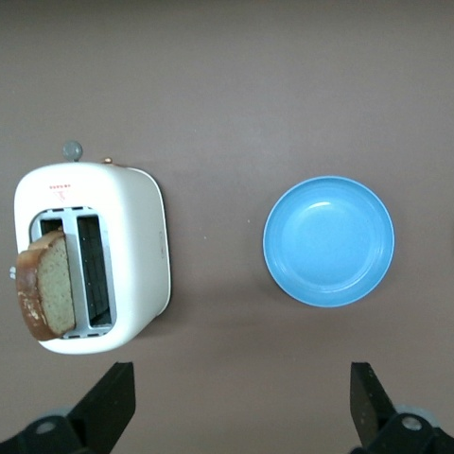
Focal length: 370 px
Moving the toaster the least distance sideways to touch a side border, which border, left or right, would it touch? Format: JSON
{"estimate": "left"}
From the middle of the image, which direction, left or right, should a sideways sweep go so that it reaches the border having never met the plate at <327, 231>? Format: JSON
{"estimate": "left"}
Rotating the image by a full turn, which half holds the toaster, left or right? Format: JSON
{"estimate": "left"}
